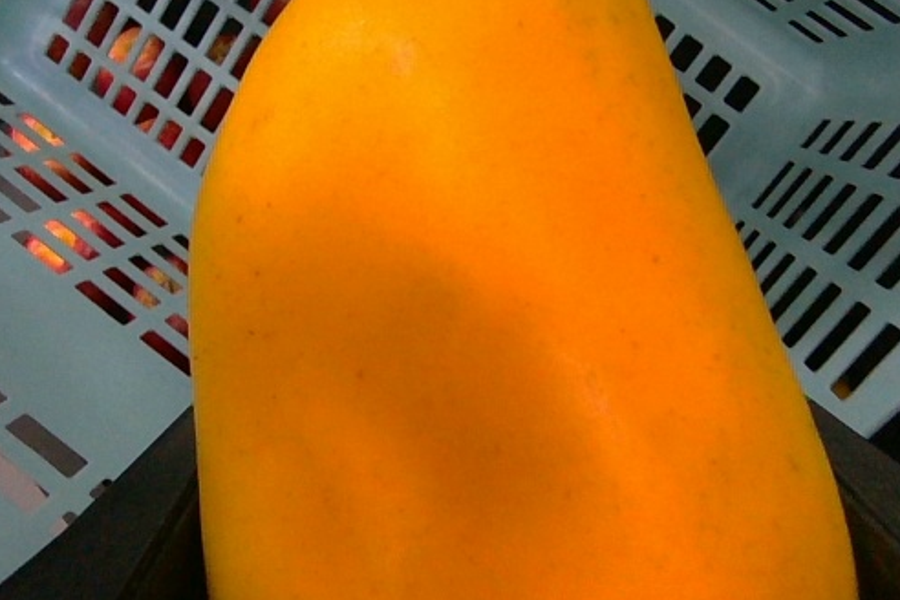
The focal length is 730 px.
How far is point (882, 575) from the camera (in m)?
0.072
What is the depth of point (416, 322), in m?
0.063
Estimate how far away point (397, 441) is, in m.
0.063
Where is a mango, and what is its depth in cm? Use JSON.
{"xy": [500, 399], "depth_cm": 6.2}
